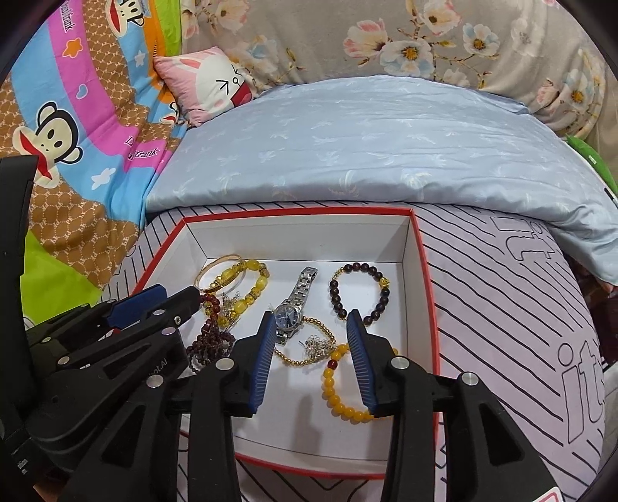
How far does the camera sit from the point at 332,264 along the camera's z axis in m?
0.23

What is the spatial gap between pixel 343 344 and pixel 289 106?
0.68m

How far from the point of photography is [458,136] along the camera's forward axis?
0.35 m

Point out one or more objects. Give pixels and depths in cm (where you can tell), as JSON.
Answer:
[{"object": "dark bead bracelet", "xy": [380, 304]}, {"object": "silver chain", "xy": [318, 345]}, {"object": "gold bead chain", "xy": [293, 362]}, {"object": "orange bead bracelet", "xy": [337, 402]}, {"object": "pink rabbit pillow", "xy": [208, 84], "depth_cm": 62.5}, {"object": "red-rimmed white box", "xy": [426, 277], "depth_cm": 13.6}]

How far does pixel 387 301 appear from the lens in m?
0.19

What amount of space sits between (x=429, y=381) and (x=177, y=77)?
97.2 cm

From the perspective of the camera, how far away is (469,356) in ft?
0.49

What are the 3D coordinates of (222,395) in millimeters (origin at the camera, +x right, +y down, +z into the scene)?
(-27, 42, 62)

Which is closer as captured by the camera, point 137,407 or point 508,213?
point 137,407

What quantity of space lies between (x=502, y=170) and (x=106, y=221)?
701 mm

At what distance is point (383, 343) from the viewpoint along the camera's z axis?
8.9cm

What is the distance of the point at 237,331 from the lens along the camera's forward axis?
0.20 m

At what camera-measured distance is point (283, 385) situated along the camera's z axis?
165 millimetres

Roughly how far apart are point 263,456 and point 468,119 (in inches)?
28.86

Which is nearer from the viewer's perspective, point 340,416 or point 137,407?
point 137,407

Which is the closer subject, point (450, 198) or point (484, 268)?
point (484, 268)

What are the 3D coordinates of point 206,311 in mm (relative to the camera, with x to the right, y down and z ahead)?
(-102, 50, 215)

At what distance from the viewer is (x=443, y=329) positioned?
0.17 metres
